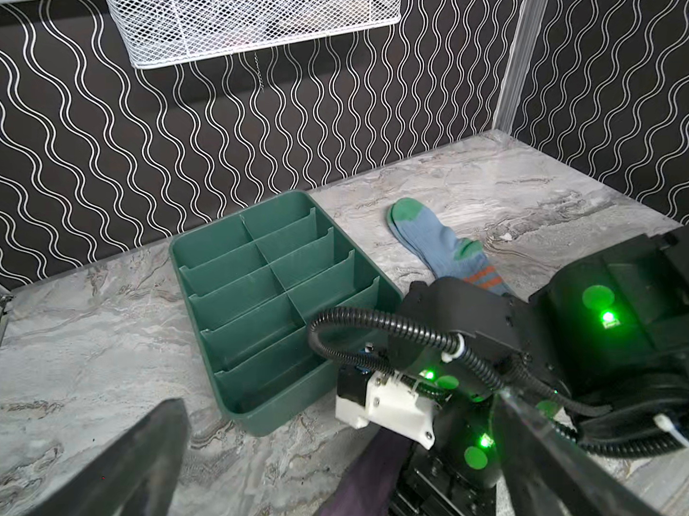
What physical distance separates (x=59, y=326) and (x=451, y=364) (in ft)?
1.936

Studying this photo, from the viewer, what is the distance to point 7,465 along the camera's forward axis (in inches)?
14.79

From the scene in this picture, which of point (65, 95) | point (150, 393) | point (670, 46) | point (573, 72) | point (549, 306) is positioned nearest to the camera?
point (549, 306)

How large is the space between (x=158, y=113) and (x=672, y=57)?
0.903 m

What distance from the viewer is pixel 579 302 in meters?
0.199

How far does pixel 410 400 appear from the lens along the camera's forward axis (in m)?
0.254

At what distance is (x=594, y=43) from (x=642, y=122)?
0.599 feet

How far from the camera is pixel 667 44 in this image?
1.816 ft

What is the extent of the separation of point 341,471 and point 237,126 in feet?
1.798

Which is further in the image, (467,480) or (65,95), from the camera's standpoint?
(65,95)

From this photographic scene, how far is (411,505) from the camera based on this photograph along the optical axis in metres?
0.238

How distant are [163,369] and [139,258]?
0.243 metres

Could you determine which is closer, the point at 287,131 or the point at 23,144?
the point at 23,144

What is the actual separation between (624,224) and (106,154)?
3.014 feet

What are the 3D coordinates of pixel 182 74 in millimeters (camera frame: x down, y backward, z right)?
(-286, -515, -270)

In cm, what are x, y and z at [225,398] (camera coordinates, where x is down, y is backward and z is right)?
(13.9, -35.2, -12.8)

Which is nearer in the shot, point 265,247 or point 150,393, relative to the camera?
point 150,393

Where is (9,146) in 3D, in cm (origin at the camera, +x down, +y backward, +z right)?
(-15.6, -46.6, -50.3)

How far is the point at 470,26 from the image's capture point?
0.693 metres

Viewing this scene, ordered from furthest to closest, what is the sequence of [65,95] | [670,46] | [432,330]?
[670,46] → [65,95] → [432,330]

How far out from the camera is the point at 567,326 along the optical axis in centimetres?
20.5

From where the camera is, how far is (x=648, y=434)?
0.179 meters

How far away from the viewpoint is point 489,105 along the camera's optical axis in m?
0.848
